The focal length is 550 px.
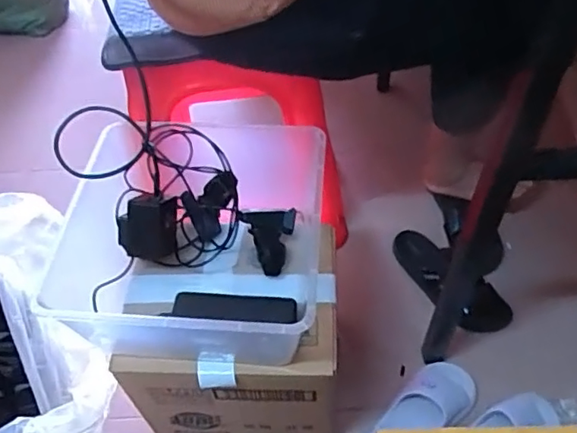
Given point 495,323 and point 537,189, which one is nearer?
point 495,323

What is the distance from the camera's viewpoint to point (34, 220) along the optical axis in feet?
2.75

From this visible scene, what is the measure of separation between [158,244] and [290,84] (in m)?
0.32

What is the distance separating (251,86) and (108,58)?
21.5cm

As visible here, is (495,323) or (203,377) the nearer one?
(203,377)

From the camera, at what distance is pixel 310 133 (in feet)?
2.40

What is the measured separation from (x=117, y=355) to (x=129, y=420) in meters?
0.32

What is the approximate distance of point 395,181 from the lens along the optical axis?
142.2cm

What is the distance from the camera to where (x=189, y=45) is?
769 millimetres

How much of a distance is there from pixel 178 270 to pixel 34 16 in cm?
133.2

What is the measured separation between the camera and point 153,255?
745mm

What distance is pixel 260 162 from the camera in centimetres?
78.1

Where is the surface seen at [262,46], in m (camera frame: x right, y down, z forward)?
(-0.035, -0.225, 0.728)

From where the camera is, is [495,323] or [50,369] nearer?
[50,369]

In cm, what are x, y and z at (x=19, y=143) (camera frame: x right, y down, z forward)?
(-88.5, -23.8, 180.2)

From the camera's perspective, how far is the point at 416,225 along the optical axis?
1.14 metres

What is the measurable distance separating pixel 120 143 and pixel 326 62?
12.20 inches

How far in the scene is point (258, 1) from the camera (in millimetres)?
643

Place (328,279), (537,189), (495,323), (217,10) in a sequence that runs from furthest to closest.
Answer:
(537,189), (495,323), (328,279), (217,10)

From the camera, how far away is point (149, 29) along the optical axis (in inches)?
32.82

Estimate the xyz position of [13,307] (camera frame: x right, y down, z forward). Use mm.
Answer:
(-423, 140, 843)

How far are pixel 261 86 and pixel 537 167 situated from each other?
429 millimetres

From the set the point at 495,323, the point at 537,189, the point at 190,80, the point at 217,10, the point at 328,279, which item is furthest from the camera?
the point at 537,189
